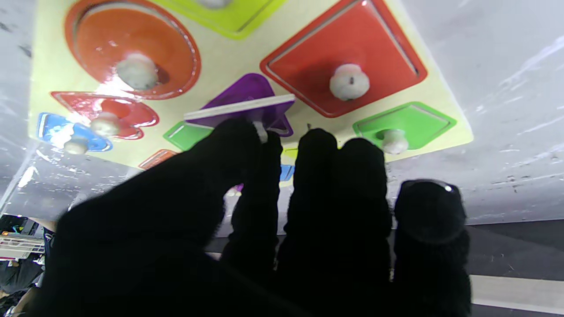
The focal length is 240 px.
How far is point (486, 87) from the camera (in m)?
0.104
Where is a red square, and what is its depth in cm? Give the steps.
Pixel: (343, 66)
Edge pixels: (297, 95), (400, 28)
Span in pixels = √((400 − 297)² + (95 − 28)²) = 123 px
Physical span ≈ 4.6 cm
Depth = focal length × physical span / span in pixels = 240 × 4.6 / 123 = 9.0 cm
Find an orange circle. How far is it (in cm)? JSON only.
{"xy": [132, 49], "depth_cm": 9.2}
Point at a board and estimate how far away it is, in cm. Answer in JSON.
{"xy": [229, 57], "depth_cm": 9.4}
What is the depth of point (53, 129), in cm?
15.8
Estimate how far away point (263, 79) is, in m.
0.102
